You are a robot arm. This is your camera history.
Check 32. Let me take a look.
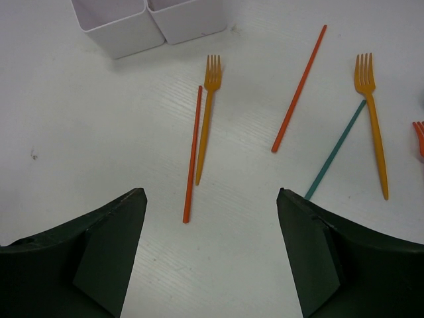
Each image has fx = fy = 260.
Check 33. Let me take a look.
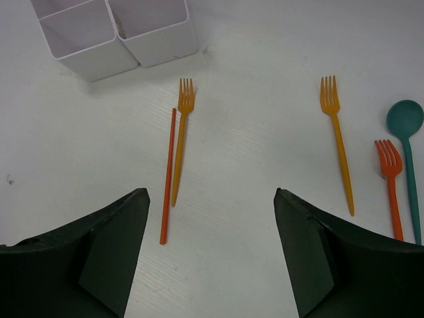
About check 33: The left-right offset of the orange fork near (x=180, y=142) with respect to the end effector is 4.0 centimetres left.
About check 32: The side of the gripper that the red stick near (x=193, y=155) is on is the left.
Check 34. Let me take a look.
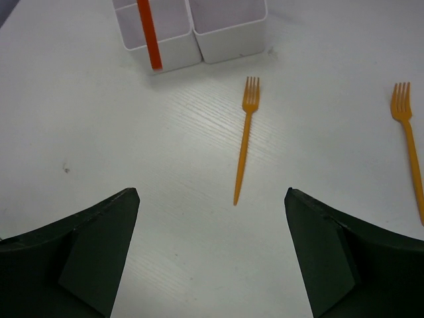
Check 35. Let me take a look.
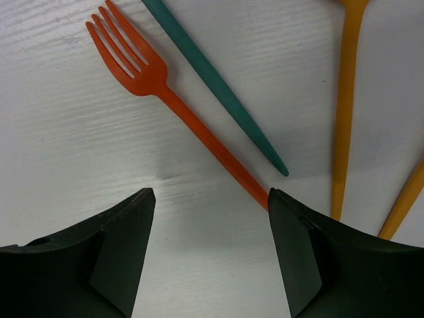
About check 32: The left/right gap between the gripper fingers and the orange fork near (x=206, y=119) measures 0.5 centimetres left.
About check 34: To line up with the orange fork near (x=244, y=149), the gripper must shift right.
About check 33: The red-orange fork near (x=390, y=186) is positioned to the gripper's right.
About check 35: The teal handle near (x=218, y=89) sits 13.5 centimetres from the camera.
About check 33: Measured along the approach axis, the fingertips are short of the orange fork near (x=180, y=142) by 16.7 centimetres.
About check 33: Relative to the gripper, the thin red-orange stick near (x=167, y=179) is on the left.
